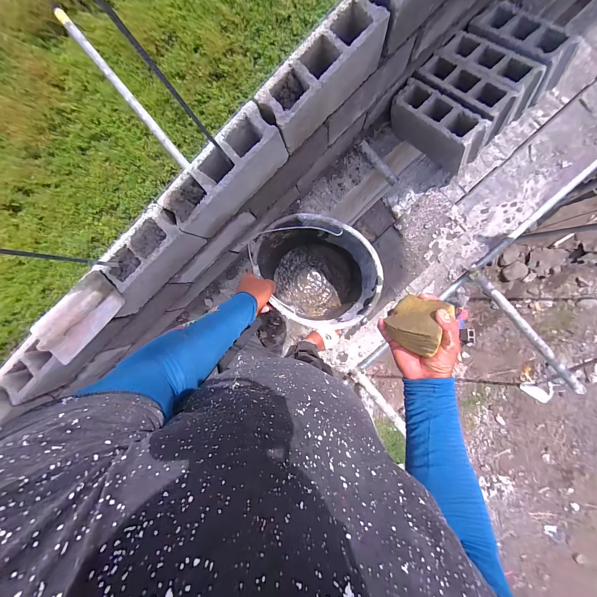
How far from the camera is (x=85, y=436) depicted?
0.17m

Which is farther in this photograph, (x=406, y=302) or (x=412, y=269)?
(x=412, y=269)

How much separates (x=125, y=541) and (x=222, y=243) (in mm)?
1055

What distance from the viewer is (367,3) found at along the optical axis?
724 millimetres

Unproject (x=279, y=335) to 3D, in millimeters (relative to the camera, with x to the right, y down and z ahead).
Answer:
(-91, 181, 1359)

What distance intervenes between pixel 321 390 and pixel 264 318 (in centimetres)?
104.8

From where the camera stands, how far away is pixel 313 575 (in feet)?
0.49

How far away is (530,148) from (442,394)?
50.76 inches

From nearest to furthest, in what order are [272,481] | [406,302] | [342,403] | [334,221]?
[272,481], [342,403], [406,302], [334,221]

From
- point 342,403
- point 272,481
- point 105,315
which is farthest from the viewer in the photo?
point 105,315

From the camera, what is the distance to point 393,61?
3.054ft

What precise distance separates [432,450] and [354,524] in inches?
10.20

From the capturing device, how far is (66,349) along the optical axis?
2.817ft

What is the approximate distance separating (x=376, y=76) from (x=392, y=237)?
0.59 m

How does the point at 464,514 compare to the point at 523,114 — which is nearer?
the point at 464,514

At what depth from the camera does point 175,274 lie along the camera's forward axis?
1018 millimetres

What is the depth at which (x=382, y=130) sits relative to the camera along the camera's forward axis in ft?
4.23

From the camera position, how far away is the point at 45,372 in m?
0.89

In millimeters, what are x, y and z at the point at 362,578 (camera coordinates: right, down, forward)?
(38, 164, 162)

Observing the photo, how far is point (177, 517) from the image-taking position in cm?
13.7

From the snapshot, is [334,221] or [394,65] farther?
[394,65]

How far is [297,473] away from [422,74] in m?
1.45

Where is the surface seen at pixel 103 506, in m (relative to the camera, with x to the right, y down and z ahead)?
(-0.091, 0.097, 0.129)
